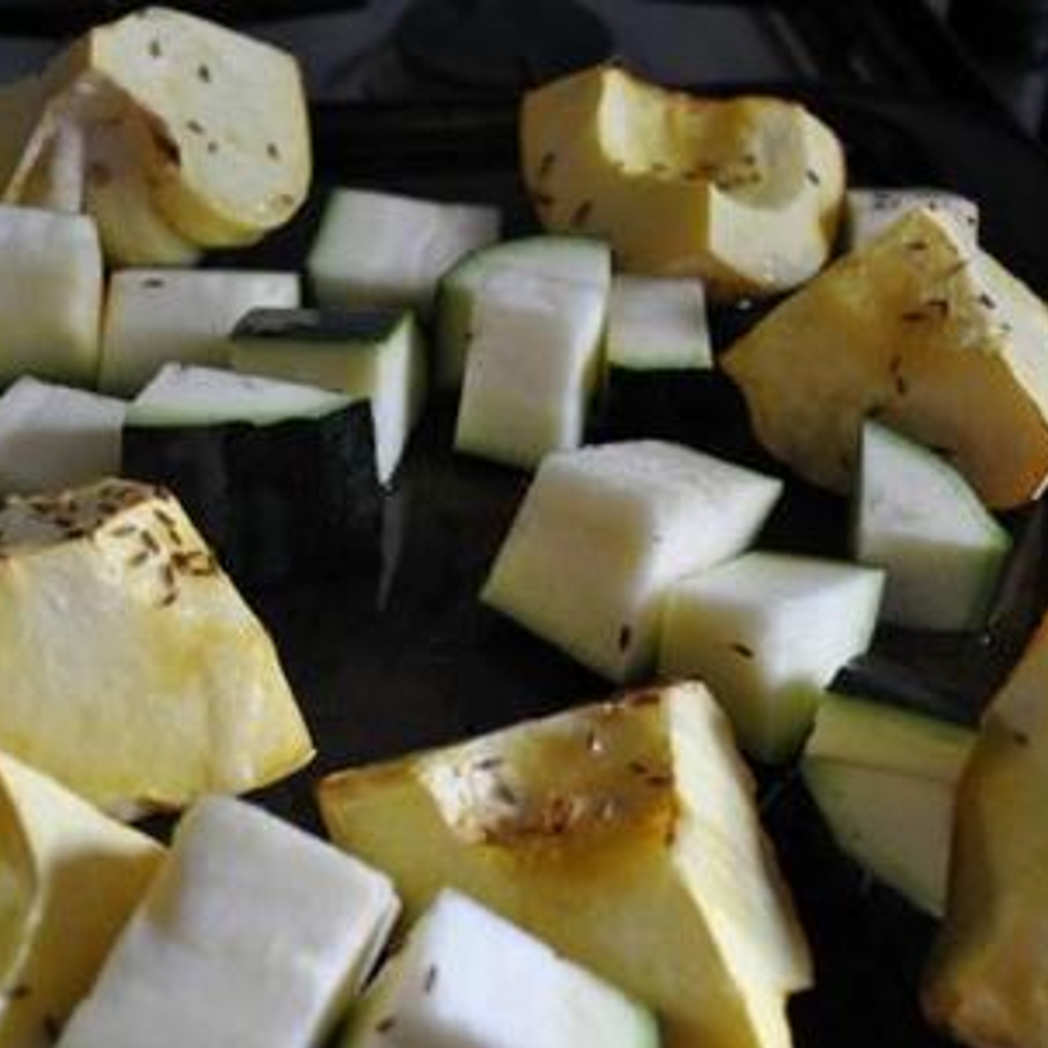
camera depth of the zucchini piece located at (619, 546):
44.0 centimeters.
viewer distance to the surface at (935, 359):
45.8 centimeters.
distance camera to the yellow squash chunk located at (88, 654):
41.5 centimeters.
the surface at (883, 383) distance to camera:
46.3 centimeters.
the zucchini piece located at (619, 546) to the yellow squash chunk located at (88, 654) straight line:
7.3 centimeters.
